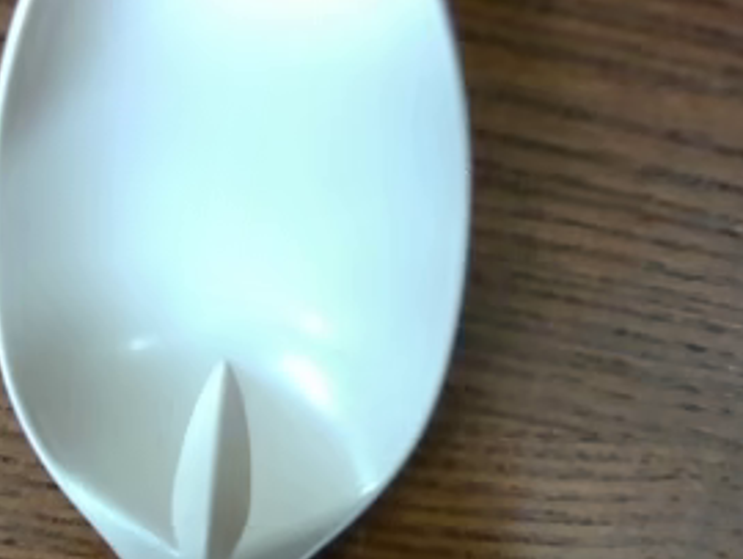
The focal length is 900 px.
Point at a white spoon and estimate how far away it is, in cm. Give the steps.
Pixel: (229, 185)
Edge pixels: (15, 404), (433, 404)
Size in pixels = 433 − 15 = 418 px
Physical size ≈ 3.7 cm
Depth = focal length × physical size ÷ size in pixels = 900 × 3.7 ÷ 418 = 8.0 cm
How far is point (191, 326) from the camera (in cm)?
7.8
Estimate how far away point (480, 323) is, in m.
0.08
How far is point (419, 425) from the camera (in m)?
0.08
